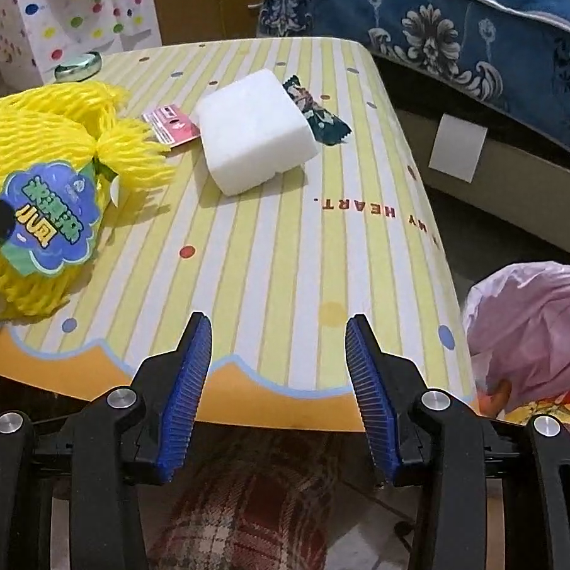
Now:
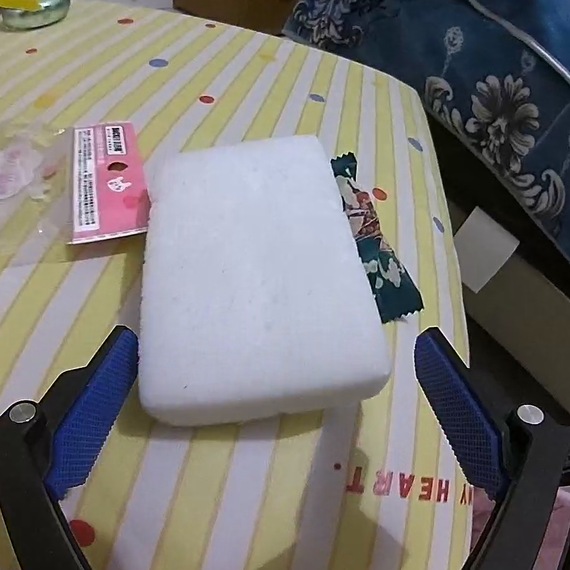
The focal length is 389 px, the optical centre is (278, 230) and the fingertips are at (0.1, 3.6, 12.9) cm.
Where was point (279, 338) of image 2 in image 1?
[263, 131]
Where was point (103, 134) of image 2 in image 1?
[160, 112]
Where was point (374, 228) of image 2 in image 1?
[314, 105]
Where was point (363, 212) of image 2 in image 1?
[304, 97]
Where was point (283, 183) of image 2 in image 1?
[254, 88]
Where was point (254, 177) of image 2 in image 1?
[241, 91]
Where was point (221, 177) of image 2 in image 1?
[226, 96]
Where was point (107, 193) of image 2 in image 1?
[173, 130]
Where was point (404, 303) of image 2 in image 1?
[339, 132]
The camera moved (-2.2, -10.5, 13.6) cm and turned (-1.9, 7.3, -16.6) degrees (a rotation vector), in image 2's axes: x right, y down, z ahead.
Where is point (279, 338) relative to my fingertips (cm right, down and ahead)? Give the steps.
Same point in image 1: (263, 131)
Lens distortion: small
With the camera's turn undone = (263, 131) rotated by (1.9, -7.3, 16.6) degrees = (245, 109)
Disparity in y = 109 - 338 = -229 px
Pixels from centre = 109 - 230 = -121 px
Depth = (focal length * move down - pixels from centre * move ahead) / disparity = (389 * (-10.5) - (-121) * 13.6) / (-229) = (-4084.5 - (-1645.6)) / (-229) = -2438.9 / (-229) = 10.7 cm
Right of the camera = (x - centre x) * depth / focal length = (279 - 278) * 10.7 / 389 = 0.0 cm
Down from the camera = (y - centre y) * depth / focal length = (338 - 230) * 10.7 / 389 = 3.0 cm
From the fingertips = (right, down, depth) - fingertips = (0.0, 3.0, 10.7) - (0.1, 3.6, 12.9) = (-0.1, -0.6, -2.2) cm
Between the fingers? maybe
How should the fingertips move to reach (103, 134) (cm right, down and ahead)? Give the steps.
Same point in image 1: (160, 112)
Lens distortion: too large to triangulate
Estimated depth: about 18.9 cm
Right of the camera: about -9.4 cm
Down from the camera: about -5.1 cm
From the fingertips = (right, down, depth) - fingertips = (-9.4, -5.1, 18.9) - (0.1, 3.6, 12.9) = (-9.5, -8.7, 6.0) cm
Between the fingers? no
